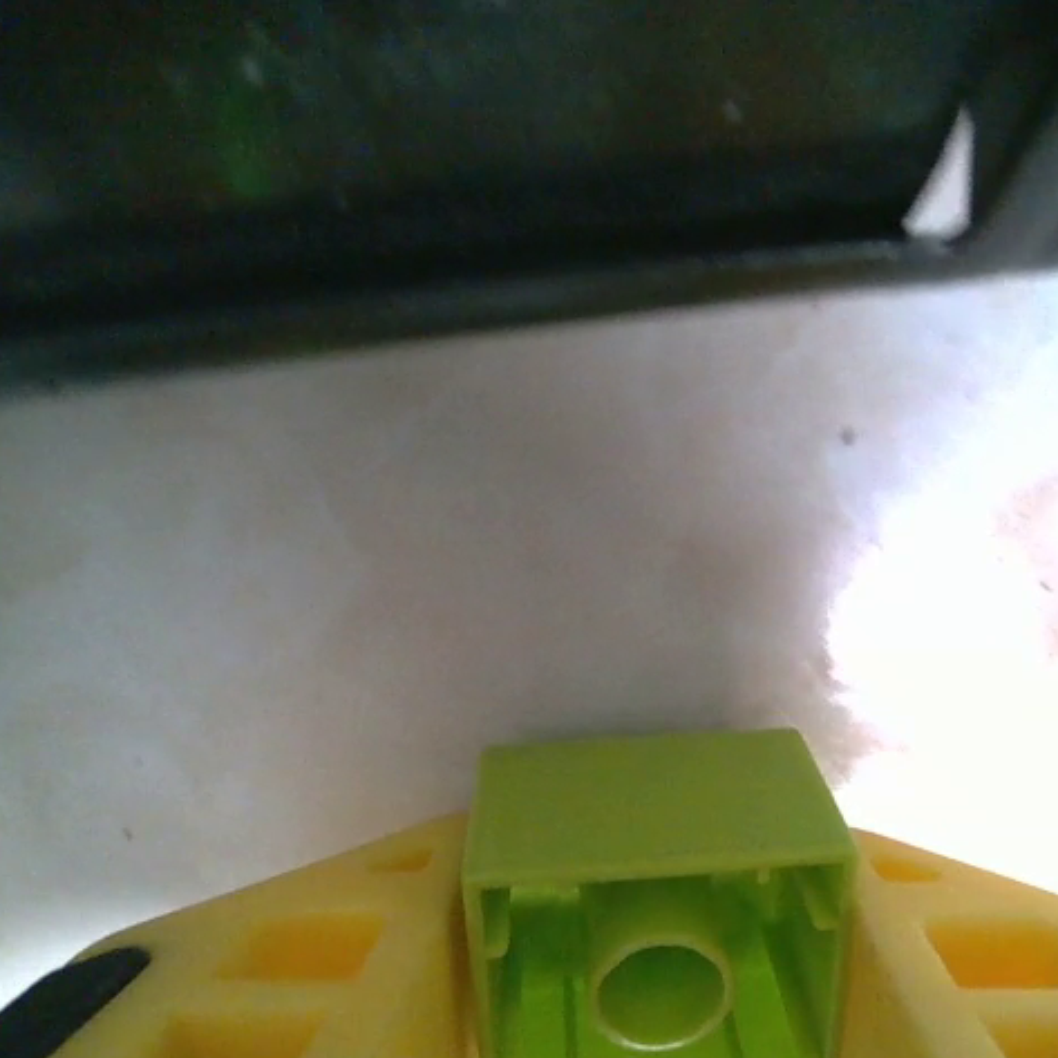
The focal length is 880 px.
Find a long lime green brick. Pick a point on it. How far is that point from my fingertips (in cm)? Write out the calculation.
Where the fingertips would meet: at (657, 865), depth: about 9.4 cm
Long lime green brick: at (696, 837), depth: about 7.5 cm
Ahead = object depth - fingertip depth = 7.5 - 9.4 = -1.9 cm
Right of the fingertips: about 0.3 cm
Down from the fingertips: about -0.9 cm
Distance = sqrt(ahead^2 + right^2 + down^2) = sqrt((-1.9)^2 + 0.3^2 + (-0.9)^2) = 2.1 cm
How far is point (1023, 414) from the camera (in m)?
0.09
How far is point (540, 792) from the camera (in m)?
0.08
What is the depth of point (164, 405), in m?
0.08
